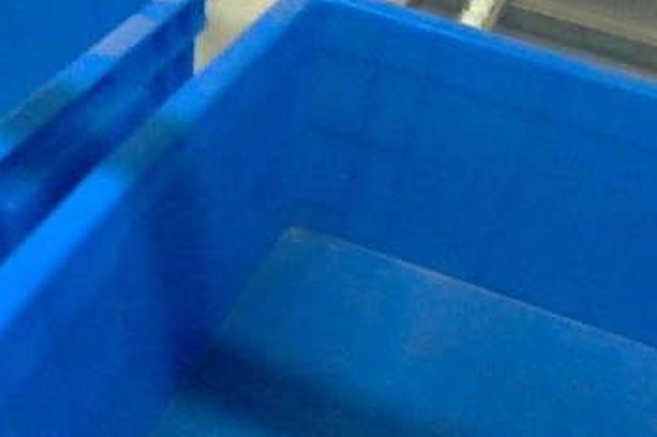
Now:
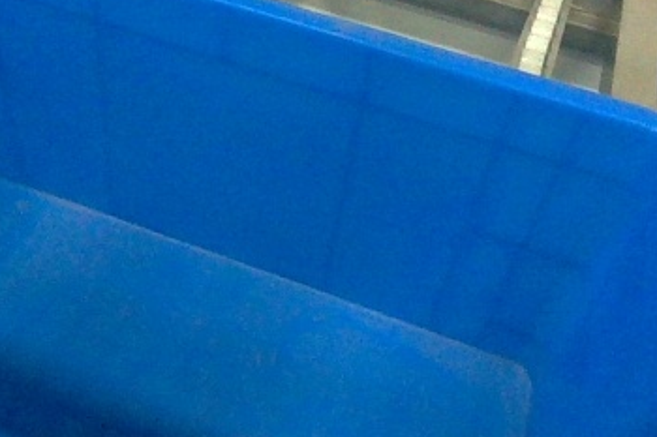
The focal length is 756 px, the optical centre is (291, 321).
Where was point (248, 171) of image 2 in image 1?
[653, 252]
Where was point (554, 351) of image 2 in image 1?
out of view
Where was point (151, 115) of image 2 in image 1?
[566, 199]
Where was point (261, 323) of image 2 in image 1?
[644, 391]
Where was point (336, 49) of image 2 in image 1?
out of view
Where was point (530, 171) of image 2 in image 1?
out of view
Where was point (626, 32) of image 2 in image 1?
out of view
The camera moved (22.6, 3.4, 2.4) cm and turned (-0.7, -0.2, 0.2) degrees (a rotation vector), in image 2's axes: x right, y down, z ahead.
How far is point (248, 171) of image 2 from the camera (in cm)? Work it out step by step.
In image 1: (653, 252)
Lens distortion: small
Corrected for the turn = (653, 252) rotated by (0.7, 0.2, -0.2) degrees = (656, 241)
Shift in x = 656 - 248 = 408 px
Pixels from centre = 656 - 291 = 365 px
Depth = (focal length · move right - pixels from centre · move ahead) / shift = (756 · 22.6 - 365 · 2.4) / 408 = (17085.6 - 876) / 408 = 16209.6 / 408 = 39.7 cm
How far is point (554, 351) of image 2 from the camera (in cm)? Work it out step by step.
In image 1: out of view, so can't triangulate
Estimated depth ≈ 37.8 cm
